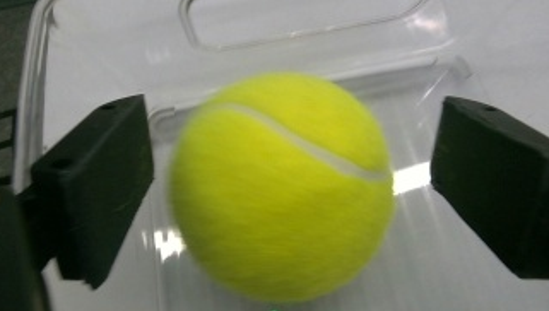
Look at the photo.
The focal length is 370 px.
Tell me by how much the spot at pixel <495, 24> is farther from the camera than the spot at pixel <358, 113>. A rough figure will do. Say it as you would aloud.
eight centimetres
I'd like to know the distance between the spot at pixel <93, 205> and the spot at pixel <214, 5>. A rough figure will do. Say it as you would aloud.
fifteen centimetres
how about the spot at pixel <93, 205>, is it farther than 4 centimetres from the camera
yes
What distance separates the spot at pixel <238, 305> from the camera? A rough figure will do. Say it as you would aloud.
fourteen centimetres
Which is at less depth: the spot at pixel <308, 175> or the spot at pixel <243, 31>?
the spot at pixel <308, 175>
Find the distance between the spot at pixel <214, 5> and the camera. A rough figure will do. Say it as you would aloud.
twenty centimetres
Quick check: how far is the spot at pixel <238, 305> from the spot at pixel <358, 113>? A rough figure will do. Say it as you would aloud.
eight centimetres
Q: distance between the spot at pixel <308, 175> and the spot at pixel <243, 31>? A rough figure will do. Say it as you would aloud.
twelve centimetres
